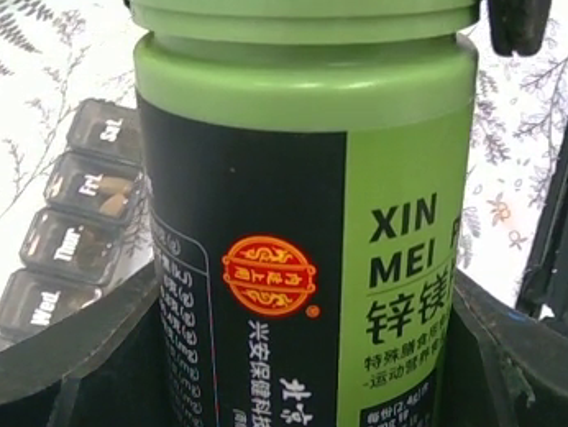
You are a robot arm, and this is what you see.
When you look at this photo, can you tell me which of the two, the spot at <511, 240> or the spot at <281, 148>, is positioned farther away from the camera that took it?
the spot at <511, 240>

